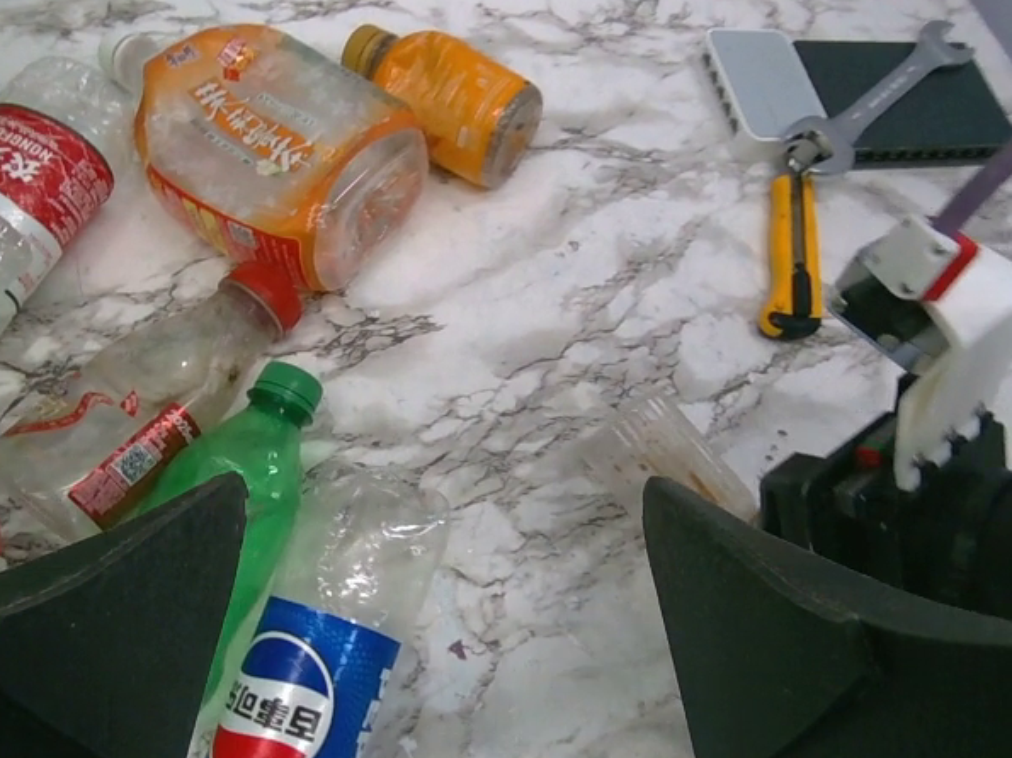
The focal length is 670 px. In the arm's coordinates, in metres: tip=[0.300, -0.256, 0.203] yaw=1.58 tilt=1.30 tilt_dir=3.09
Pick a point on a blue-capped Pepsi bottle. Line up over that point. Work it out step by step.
Blue-capped Pepsi bottle: at (368, 548)
Going straight down, the gripper lands at: (391, 587)
Offset right in the image ~ -0.011 m
Offset up in the image ~ 0.013 m
Image right, in the arm's axes = (cos(yaw), sin(yaw)) = (cos(1.58), sin(1.58)) = (-0.009, 1.000)
Image up, in the arm's axes = (-sin(yaw), cos(yaw)) = (-1.000, -0.009)
Move = offset right * image right + offset up * image up = -0.011 * (-0.009, 1.000) + 0.013 * (-1.000, -0.009) = (-0.013, -0.011) m
New position = tip + move = (0.300, -0.256) + (-0.013, -0.011) = (0.287, -0.267) m
Distance to move = sqrt((-0.013)**2 + (-0.011)**2) = 0.017 m
Lined up before moving (within 0.02 m)? 0.017 < 0.02, so yes
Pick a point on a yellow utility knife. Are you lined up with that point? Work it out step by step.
Yellow utility knife: at (791, 313)
Going straight down, the gripper lands at: (391, 587)
Offset right in the image ~ 0.235 m
Offset up in the image ~ 0.171 m
Image right, in the arm's axes = (cos(yaw), sin(yaw)) = (cos(1.58), sin(1.58)) = (-0.009, 1.000)
Image up, in the arm's axes = (-sin(yaw), cos(yaw)) = (-1.000, -0.009)
Move = offset right * image right + offset up * image up = 0.235 * (-0.009, 1.000) + 0.171 * (-1.000, -0.009) = (-0.173, 0.233) m
New position = tip + move = (0.300, -0.256) + (-0.173, 0.233) = (0.127, -0.023) m
Distance to move = sqrt((-0.173)**2 + 0.233**2) = 0.290 m
Lined up (within 0.02 m)? 0.290 >= 0.02, so no
